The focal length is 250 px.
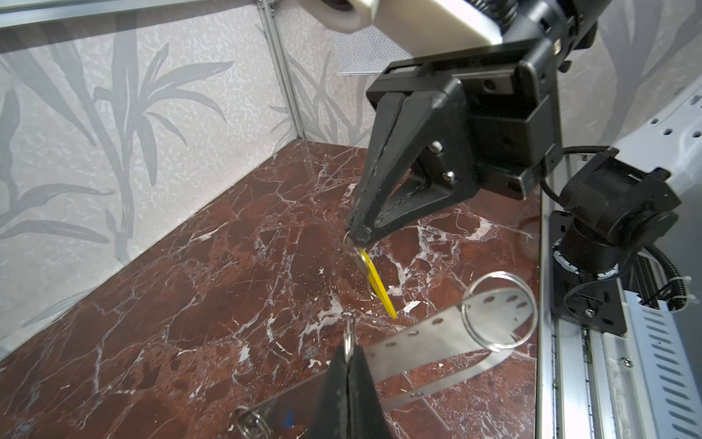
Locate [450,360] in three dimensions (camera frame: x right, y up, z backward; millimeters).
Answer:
(123, -161, -300)

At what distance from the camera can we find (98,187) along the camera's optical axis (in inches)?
19.03

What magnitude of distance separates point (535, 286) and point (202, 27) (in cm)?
82.7

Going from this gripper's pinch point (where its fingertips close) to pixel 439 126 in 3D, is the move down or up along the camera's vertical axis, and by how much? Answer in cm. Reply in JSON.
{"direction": "up", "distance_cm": 9.2}

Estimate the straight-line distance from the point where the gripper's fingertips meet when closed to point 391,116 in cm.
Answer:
11.2

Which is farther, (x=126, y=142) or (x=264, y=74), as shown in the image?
(x=264, y=74)

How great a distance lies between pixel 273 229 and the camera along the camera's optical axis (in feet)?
1.72

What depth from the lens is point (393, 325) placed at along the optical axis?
1.113 feet

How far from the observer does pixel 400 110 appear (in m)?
0.13

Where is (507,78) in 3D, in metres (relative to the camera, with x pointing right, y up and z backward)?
(0.065, 0.054, -0.101)

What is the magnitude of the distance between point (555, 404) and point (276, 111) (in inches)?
34.57

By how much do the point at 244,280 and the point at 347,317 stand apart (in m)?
0.20

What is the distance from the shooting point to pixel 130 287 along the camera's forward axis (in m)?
0.46

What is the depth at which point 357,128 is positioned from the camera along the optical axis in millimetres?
792

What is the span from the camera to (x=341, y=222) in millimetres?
507

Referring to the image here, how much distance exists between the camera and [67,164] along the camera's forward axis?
44.2cm

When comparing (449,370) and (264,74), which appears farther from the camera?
(264,74)

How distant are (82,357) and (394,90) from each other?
56.0cm

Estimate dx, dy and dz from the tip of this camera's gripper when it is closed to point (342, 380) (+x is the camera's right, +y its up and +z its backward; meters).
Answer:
(-0.002, 0.005, 0.020)

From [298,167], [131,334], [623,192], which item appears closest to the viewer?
[623,192]

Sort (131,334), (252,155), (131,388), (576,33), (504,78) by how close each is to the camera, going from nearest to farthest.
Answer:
1. (504,78)
2. (576,33)
3. (131,388)
4. (131,334)
5. (252,155)

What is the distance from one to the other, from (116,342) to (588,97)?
3.045ft

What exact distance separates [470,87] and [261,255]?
439 mm

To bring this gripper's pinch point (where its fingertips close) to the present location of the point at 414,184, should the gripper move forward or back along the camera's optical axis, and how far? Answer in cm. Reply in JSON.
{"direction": "forward", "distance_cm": 6.7}

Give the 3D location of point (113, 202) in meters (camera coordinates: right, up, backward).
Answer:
(-0.487, 0.030, -0.506)

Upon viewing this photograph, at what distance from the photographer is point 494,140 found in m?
0.12

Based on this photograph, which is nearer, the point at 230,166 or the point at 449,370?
the point at 449,370
